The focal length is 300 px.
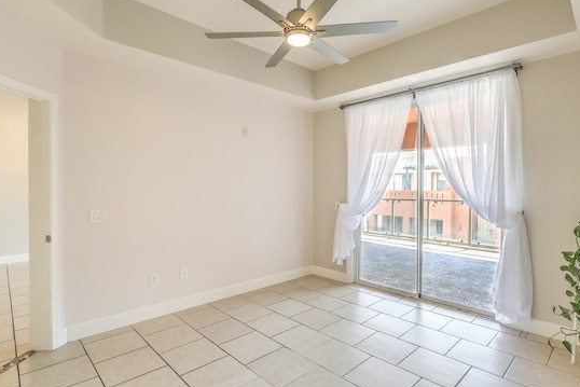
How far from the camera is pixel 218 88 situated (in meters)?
3.87

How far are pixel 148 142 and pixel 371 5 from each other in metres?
2.64

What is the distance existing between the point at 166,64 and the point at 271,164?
1888mm

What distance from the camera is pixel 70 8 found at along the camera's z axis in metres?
2.33

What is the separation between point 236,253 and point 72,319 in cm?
186

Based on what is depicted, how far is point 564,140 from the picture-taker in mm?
2723

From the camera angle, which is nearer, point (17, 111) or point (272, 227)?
point (272, 227)

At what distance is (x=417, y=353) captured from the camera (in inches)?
99.2

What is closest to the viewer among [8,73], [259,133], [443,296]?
[8,73]

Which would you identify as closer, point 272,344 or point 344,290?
point 272,344

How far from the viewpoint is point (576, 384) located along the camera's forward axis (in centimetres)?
205

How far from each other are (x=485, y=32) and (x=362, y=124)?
67.3 inches

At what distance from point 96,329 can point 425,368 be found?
3.07 metres

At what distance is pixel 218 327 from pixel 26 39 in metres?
3.02

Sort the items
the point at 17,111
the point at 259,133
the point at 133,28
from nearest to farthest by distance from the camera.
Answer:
the point at 133,28, the point at 259,133, the point at 17,111

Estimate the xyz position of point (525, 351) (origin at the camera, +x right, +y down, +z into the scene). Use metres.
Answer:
(2.09, 1.41, 2.51)

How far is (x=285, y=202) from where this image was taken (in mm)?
4707

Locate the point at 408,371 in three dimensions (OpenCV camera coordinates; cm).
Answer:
(94, 141, 226)

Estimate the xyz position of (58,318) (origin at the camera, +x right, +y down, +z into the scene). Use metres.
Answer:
(-2.08, 1.13, 2.71)

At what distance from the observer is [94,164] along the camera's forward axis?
3.00m

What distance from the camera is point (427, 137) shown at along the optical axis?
12.5 ft

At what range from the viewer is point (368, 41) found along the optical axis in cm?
350

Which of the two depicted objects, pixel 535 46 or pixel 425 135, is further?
pixel 425 135
